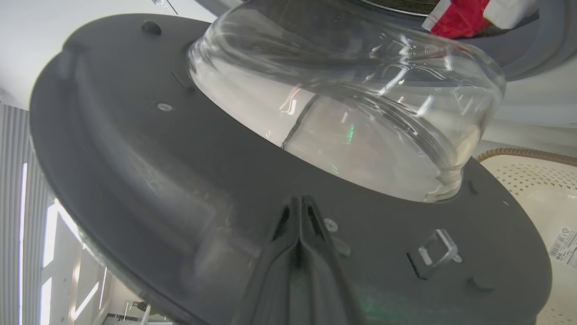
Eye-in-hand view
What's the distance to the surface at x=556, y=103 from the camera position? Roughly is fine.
27 cm

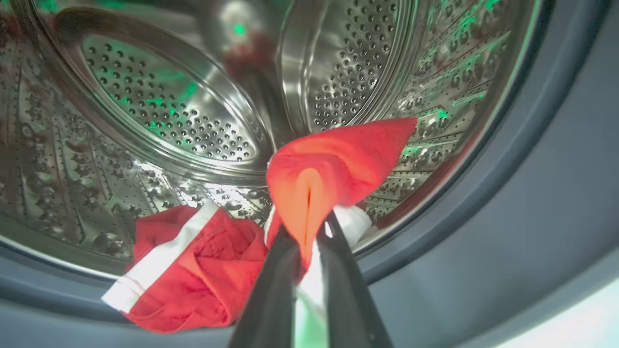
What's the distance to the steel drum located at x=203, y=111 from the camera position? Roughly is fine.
38 cm

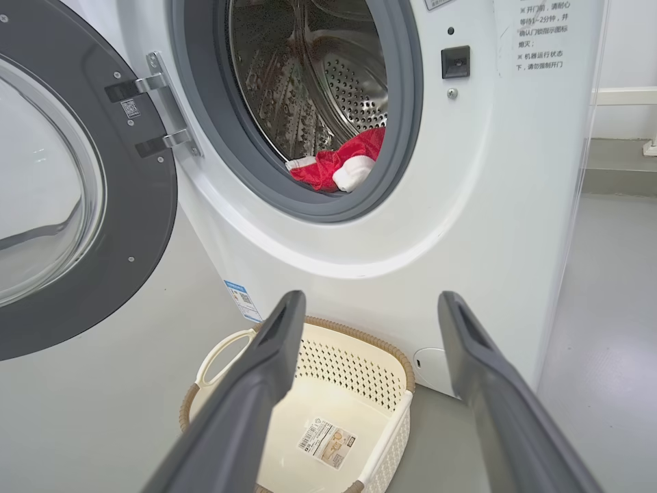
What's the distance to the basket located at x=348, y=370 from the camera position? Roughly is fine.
56 cm

